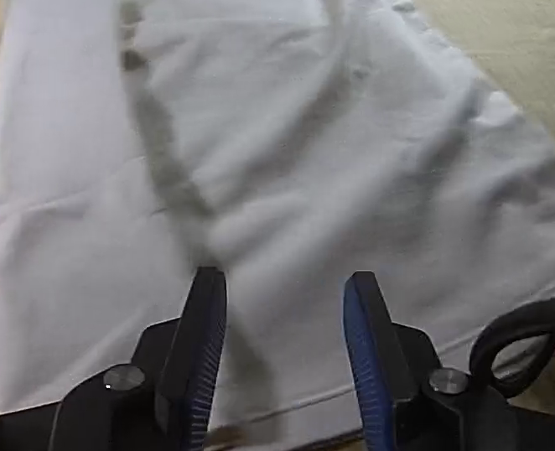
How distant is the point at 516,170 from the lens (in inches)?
9.04

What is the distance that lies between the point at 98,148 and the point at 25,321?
92mm

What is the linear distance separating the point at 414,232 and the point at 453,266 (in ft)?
0.073

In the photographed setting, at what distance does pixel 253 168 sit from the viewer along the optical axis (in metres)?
0.230

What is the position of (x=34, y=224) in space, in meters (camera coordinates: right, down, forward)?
(-0.104, 0.002, 0.205)

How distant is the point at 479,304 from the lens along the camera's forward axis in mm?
192

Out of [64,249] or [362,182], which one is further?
[362,182]

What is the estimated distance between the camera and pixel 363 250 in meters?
0.206

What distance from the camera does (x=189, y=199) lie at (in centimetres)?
21.9

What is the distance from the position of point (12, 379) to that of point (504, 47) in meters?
0.341

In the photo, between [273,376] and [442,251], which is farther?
[442,251]

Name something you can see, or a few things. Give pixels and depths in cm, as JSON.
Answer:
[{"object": "cream camisole", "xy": [272, 111], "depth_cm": 25.1}]

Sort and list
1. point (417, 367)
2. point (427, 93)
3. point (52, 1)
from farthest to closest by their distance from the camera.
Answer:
point (52, 1), point (427, 93), point (417, 367)

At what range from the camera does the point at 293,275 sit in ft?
0.651

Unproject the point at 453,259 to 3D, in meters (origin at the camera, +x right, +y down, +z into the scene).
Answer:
(0.072, 0.016, 0.205)

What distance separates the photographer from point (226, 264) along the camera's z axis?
0.200m

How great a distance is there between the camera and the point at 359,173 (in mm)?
229

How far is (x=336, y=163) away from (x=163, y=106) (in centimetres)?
9.2
